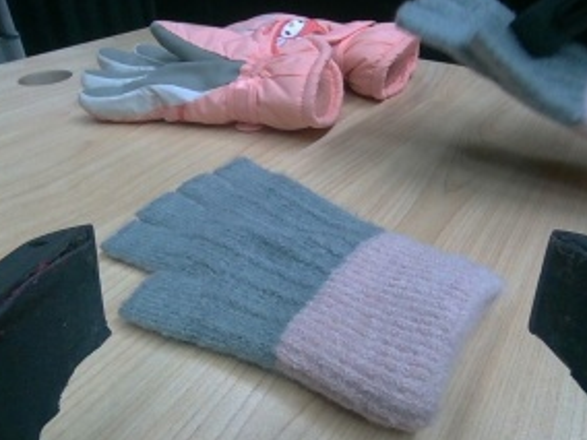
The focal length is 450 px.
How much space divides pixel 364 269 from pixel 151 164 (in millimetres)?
167

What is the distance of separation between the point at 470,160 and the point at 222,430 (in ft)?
0.739

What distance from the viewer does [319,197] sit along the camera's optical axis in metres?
0.226

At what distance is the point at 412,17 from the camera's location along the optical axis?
0.782ft

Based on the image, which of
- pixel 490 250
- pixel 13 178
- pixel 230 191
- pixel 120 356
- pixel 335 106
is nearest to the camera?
pixel 120 356

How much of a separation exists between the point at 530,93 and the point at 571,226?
0.226ft

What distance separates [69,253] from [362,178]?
8.05 inches

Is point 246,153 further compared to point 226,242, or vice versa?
point 246,153

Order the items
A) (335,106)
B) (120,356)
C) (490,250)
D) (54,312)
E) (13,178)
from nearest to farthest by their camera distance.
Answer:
(54,312), (120,356), (490,250), (13,178), (335,106)

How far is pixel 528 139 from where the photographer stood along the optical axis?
1.022 ft

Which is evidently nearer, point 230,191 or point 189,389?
point 189,389

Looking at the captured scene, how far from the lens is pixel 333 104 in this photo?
31.7 cm

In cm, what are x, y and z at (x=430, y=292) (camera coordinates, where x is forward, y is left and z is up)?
(15.8, -4.8, -2.5)

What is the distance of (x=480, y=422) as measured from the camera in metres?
0.139

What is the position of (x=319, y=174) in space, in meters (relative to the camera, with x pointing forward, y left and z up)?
(0.270, -0.015, 0.027)

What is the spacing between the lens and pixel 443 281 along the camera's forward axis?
16.2 centimetres

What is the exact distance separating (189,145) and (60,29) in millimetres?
1307

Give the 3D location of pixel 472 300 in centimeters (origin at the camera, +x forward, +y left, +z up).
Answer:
(15.4, -6.1, -2.8)

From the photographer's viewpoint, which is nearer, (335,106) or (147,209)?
(147,209)

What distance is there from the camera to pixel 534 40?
0.233 m

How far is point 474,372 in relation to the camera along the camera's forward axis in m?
0.155

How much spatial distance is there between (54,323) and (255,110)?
9.53 inches

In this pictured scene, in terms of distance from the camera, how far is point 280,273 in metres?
0.179
